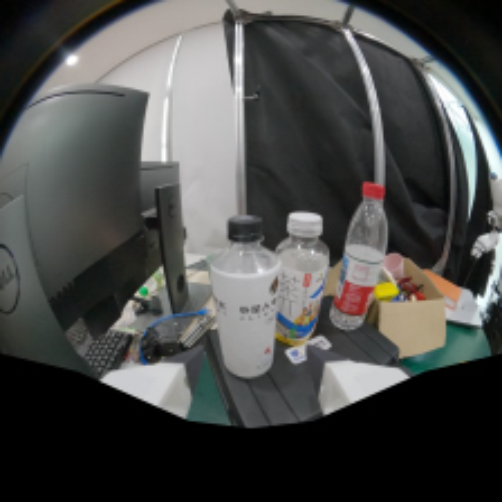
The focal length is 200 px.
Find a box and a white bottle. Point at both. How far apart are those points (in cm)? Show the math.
Box: pixel (411, 317), depth ~ 29.3 cm
White bottle: pixel (245, 308), depth ~ 15.9 cm
Gap across the image ~ 36.0 cm
Depth gap = 29.3 - 15.9 = 13.4 cm
Total distance = sqrt(gap across the image**2 + depth gap**2) = sqrt(36.0**2 + 13.4**2) = 38.4 cm
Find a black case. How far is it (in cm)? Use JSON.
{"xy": [281, 393], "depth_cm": 18.4}
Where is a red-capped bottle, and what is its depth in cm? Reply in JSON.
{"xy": [361, 270], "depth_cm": 22.7}
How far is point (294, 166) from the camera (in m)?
0.635
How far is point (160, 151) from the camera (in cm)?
111.0
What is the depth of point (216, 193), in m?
1.162
